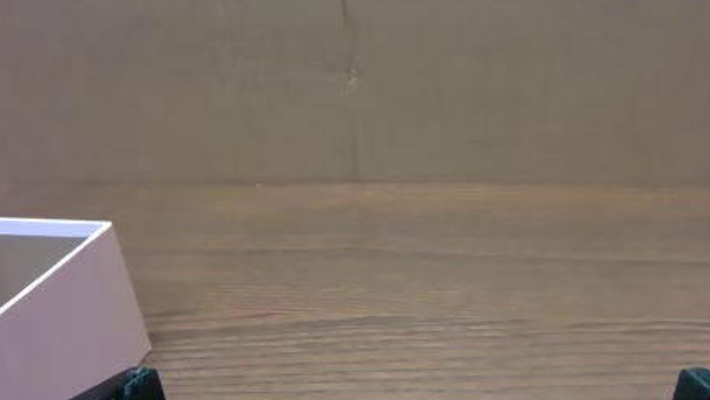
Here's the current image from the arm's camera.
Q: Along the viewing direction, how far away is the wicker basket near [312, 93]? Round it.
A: I can't find the wicker basket in this picture.
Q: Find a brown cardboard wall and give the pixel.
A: [548, 45]
